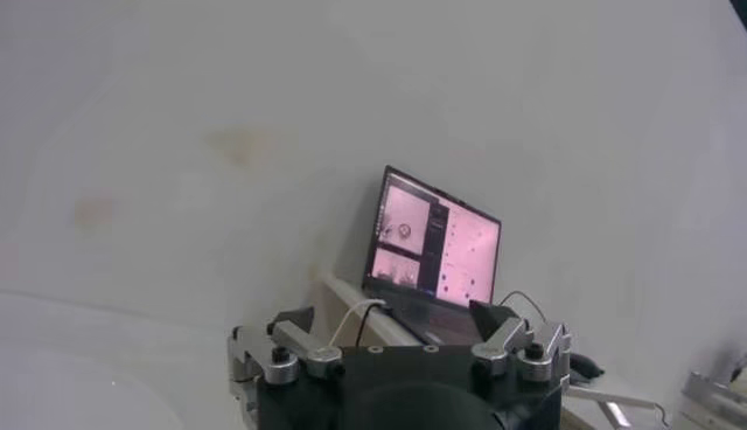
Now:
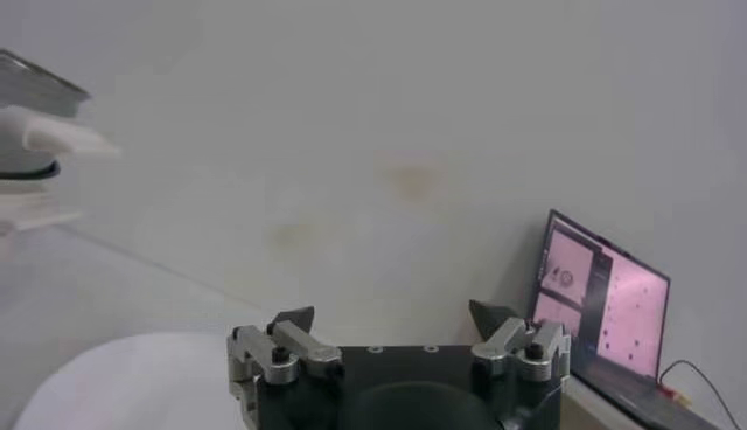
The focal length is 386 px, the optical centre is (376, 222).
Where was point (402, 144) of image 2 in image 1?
[217, 104]
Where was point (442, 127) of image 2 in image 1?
[263, 85]
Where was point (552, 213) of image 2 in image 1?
[388, 169]
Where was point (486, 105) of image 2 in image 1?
[309, 60]
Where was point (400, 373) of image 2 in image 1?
on the gripper
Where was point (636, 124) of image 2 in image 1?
[463, 79]
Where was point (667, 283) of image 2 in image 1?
[498, 226]
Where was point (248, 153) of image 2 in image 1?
[10, 120]
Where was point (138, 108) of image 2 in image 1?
out of view
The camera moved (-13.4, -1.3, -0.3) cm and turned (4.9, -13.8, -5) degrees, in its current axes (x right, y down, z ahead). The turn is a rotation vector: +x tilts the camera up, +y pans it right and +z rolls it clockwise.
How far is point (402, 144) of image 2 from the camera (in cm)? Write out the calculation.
Same point in image 1: (217, 104)
Lens distortion: small
Corrected for the turn = (217, 104) rotated by (-4.9, 13.8, 5) degrees = (328, 137)
Shift in x = 328 - 402 = -74 px
Pixels from centre = 328 - 376 = -48 px
Depth = (focal length * move right - pixels from centre * move ahead) / shift = (386 * (-13.4) - (-48) * (-0.3)) / (-74) = (-5172.4 - 14.4) / (-74) = -5186.8 / (-74) = 70.1 cm
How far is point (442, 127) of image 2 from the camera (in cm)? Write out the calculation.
Same point in image 1: (263, 85)
Lens distortion: small
Corrected for the turn = (263, 85) rotated by (-4.9, 13.8, 5) degrees = (371, 121)
Shift in x = 371 - 442 = -71 px
Pixels from centre = 371 - 376 = -5 px
Depth = (focal length * move right - pixels from centre * move ahead) / shift = (386 * (-13.4) - (-5) * (-0.3)) / (-71) = (-5172.4 - 1.5) / (-71) = -5173.9 / (-71) = 72.9 cm
